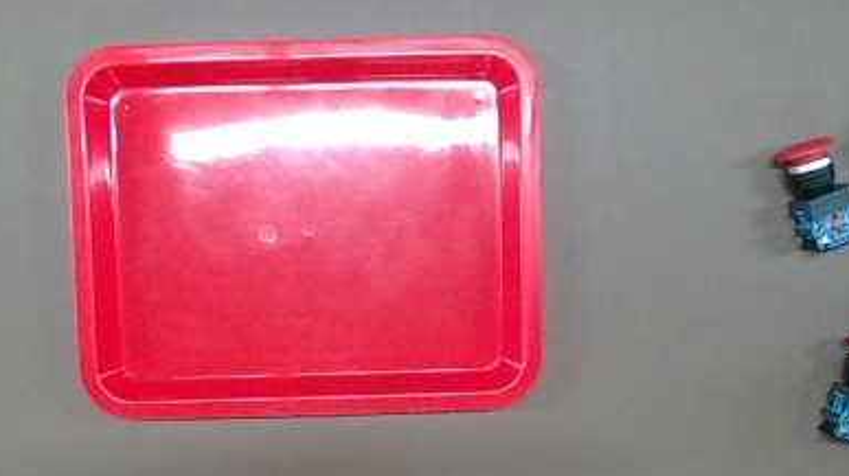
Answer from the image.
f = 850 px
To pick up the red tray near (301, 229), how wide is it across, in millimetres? That'd be about 334 millimetres.
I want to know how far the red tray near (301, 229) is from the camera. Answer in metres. 0.628 metres or so.
